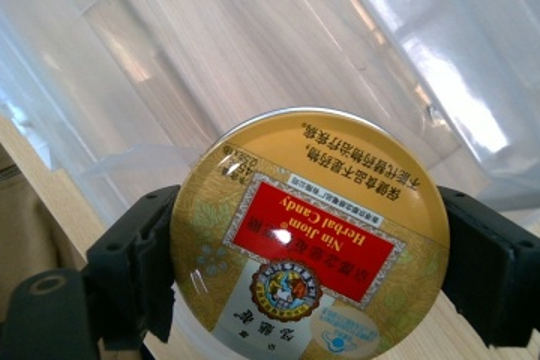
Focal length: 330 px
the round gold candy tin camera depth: 0.07m
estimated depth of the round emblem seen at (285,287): 0.07m
